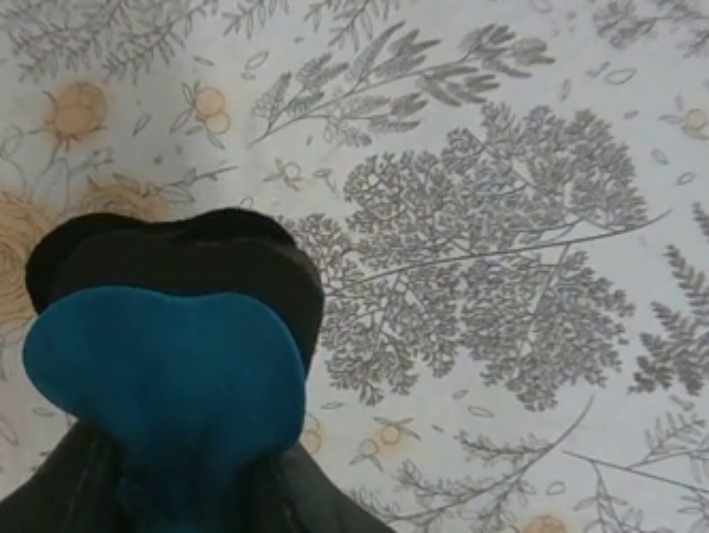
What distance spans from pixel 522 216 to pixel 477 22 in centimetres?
6.9

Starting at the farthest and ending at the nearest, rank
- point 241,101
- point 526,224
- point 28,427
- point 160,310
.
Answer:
point 526,224 → point 241,101 → point 28,427 → point 160,310

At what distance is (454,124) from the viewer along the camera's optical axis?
33.6 centimetres

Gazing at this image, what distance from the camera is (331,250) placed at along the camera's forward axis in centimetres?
32.3

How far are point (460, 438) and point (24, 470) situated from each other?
5.95 inches

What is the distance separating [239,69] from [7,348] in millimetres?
123

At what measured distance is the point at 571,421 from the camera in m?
0.341

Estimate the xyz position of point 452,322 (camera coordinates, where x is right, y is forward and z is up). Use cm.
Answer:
(3.2, 33.2, -2.0)

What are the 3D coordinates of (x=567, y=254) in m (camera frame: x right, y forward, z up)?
(0.073, 0.344, 0.003)

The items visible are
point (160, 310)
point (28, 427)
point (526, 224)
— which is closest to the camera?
point (160, 310)

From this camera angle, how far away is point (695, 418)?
35.3 cm

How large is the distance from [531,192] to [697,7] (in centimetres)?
9.1

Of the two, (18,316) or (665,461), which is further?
(665,461)

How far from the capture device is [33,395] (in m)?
0.295

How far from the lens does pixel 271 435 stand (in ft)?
0.393

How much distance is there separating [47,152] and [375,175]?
4.43 inches

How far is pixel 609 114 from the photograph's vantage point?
0.350 m

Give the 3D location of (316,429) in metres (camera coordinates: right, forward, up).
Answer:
(-0.014, 0.319, -0.056)

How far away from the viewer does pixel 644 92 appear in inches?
13.91

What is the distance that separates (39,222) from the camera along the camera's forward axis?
0.298 m

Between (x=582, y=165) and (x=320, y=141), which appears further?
(x=582, y=165)

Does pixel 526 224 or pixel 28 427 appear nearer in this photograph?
pixel 28 427

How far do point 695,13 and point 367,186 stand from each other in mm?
135
